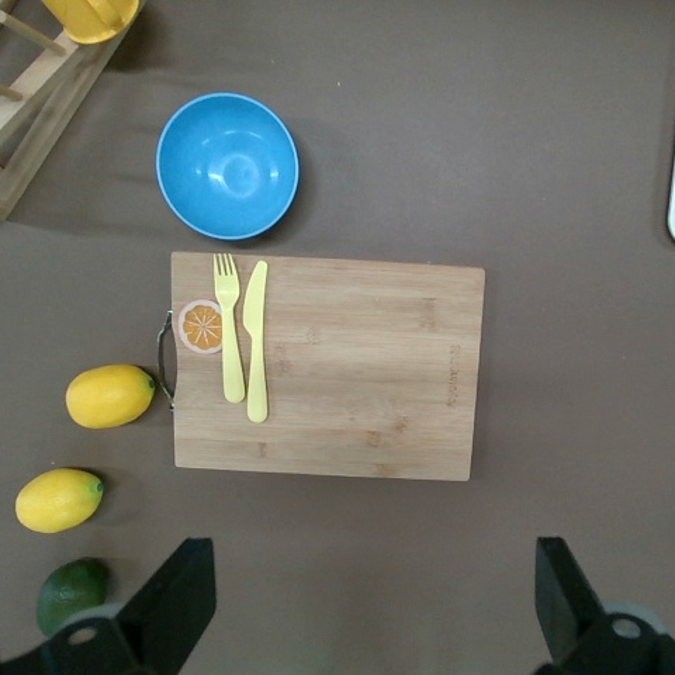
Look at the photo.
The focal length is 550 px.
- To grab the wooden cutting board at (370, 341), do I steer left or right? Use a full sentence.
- The wooden cutting board at (370, 341) lies to the gripper's left.
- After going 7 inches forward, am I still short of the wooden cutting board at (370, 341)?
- Yep.
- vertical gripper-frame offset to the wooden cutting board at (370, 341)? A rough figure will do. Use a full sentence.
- The vertical component of the wooden cutting board at (370, 341)'s offset from the gripper axis, in the wrist image, is 1 inch up.
